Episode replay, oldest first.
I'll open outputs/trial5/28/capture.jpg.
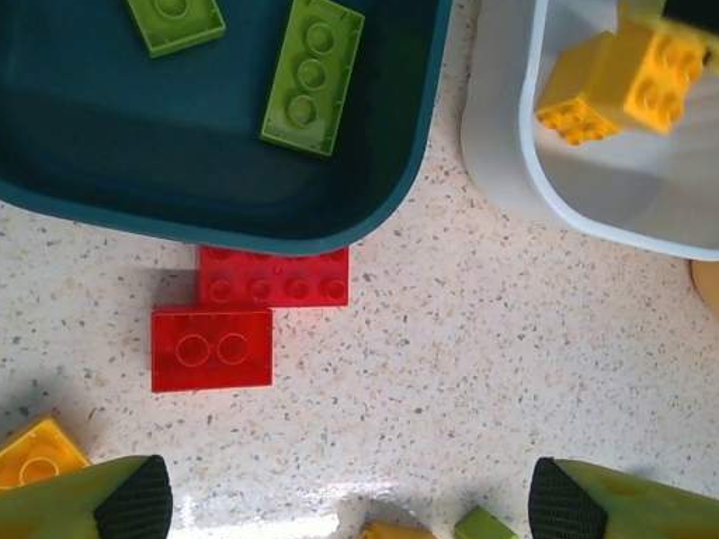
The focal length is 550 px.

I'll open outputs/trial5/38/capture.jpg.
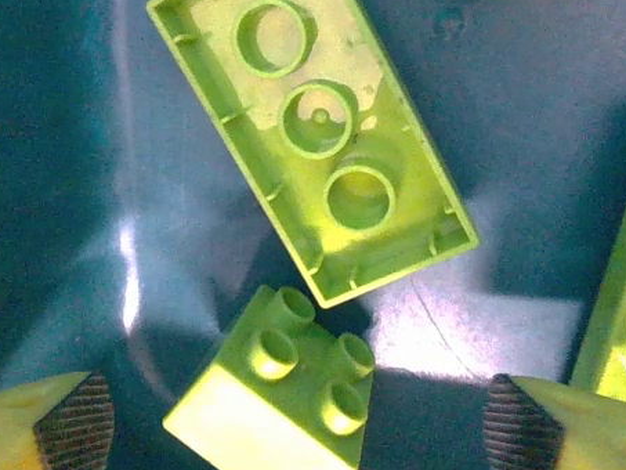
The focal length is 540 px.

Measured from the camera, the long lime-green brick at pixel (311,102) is 0.095 m away.
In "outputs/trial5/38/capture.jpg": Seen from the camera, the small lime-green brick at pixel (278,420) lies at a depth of 0.093 m.
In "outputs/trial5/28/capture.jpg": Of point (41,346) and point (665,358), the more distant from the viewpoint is point (665,358).
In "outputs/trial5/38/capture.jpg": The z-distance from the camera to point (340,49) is 0.091 m.
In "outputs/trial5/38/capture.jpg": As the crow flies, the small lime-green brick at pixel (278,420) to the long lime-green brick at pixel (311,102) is 0.055 m.
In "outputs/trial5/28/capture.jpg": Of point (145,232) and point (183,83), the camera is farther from point (183,83).
